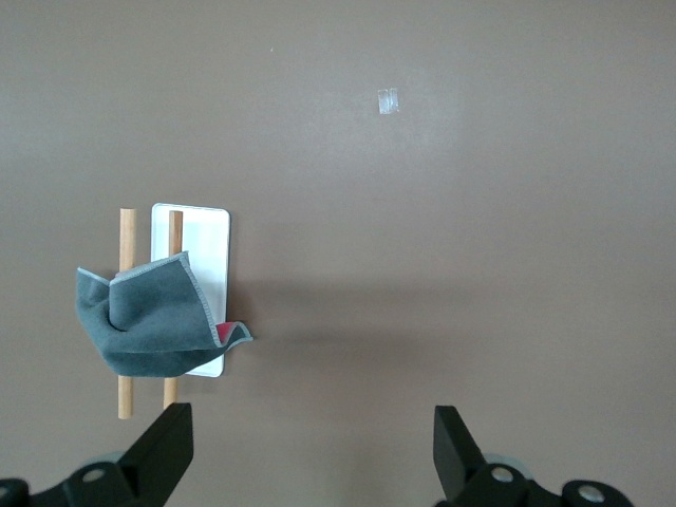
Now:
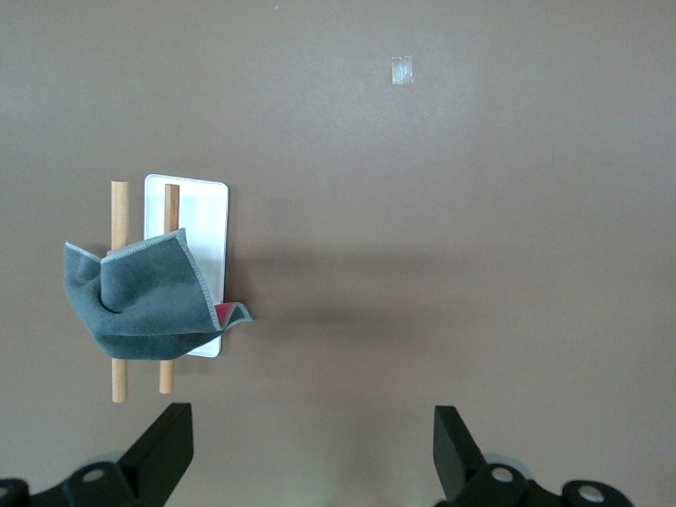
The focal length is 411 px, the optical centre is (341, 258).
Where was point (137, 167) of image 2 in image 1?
[144, 195]
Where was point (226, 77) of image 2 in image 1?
[227, 113]
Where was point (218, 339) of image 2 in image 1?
[220, 359]
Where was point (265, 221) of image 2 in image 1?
[264, 244]
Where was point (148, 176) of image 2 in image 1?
[155, 205]
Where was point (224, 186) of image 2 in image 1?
[225, 212]
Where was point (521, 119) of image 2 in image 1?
[502, 143]
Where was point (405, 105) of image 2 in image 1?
[392, 133]
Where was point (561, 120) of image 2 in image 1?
[540, 143]
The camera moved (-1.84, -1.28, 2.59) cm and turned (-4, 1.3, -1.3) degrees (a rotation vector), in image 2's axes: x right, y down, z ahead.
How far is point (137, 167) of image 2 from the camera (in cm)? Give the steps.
Match in image 1: (144, 195)
Lens distortion: small
With the camera's turn undone = (144, 195) rotated by (4, -1.3, 1.3) degrees = (131, 160)
Disparity in y = 160 − 167 = -7 px, too small to triangulate
Depth ≈ 52.5 cm
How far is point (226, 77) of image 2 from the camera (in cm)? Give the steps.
Match in image 1: (227, 113)
Lens distortion: small
With the camera's turn undone = (227, 113) rotated by (4, -1.3, 1.3) degrees = (217, 76)
Disparity in x = 217 − 226 = -9 px, too small to triangulate
Depth ≈ 49.7 cm
